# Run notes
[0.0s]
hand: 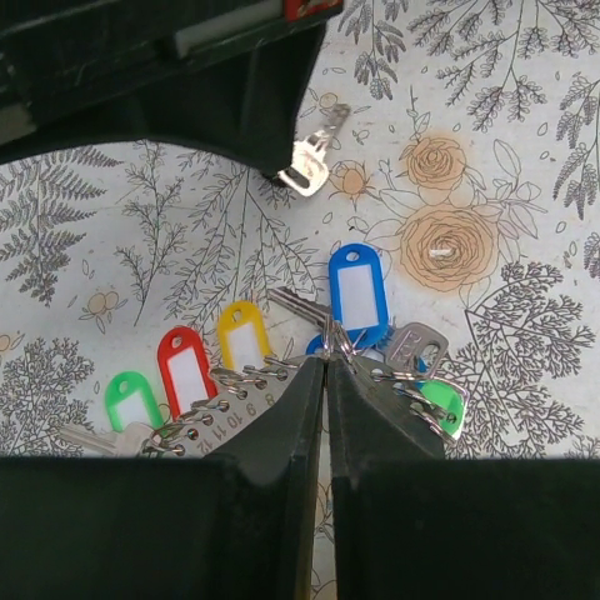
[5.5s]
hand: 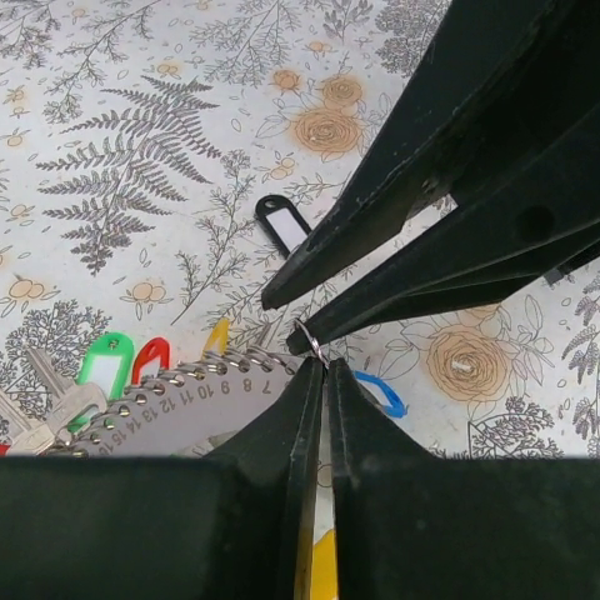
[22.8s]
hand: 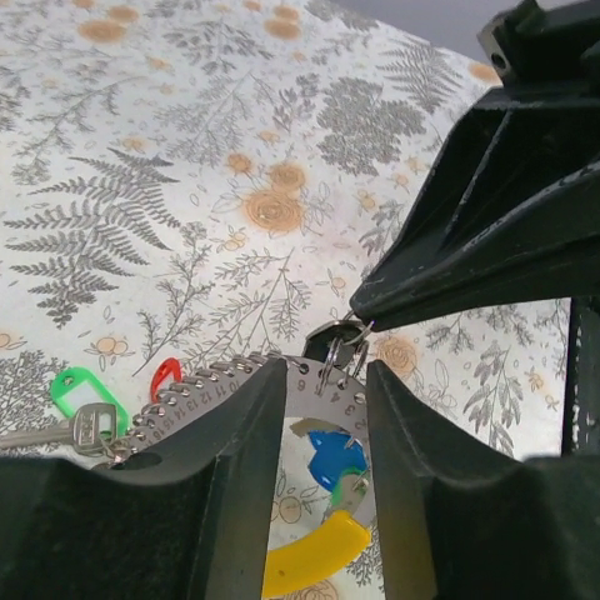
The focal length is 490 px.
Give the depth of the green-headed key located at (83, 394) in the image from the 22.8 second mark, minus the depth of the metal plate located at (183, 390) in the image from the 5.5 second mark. 3.3 inches.
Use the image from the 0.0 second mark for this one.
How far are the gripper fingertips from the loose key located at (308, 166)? Roughly 4.5 inches.
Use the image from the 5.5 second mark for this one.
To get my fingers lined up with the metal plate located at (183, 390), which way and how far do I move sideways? Left 1.9 inches.
